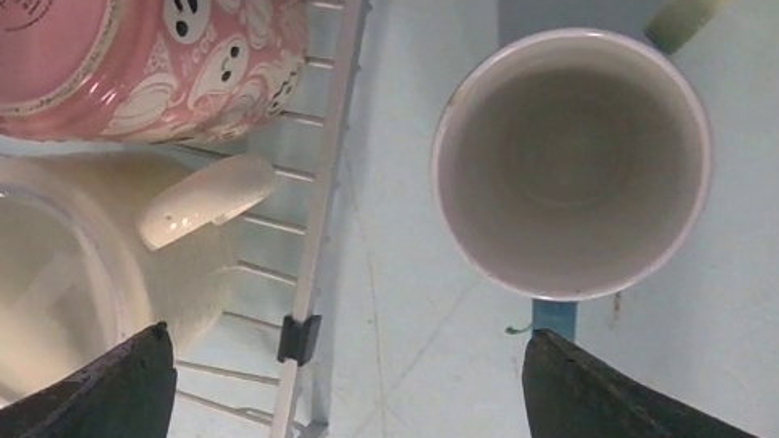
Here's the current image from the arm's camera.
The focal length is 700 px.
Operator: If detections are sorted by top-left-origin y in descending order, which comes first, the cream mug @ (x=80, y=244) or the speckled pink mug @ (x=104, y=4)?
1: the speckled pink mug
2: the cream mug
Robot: 2: the cream mug
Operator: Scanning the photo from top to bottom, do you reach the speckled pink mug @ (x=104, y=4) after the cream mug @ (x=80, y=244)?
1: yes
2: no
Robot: 2: no
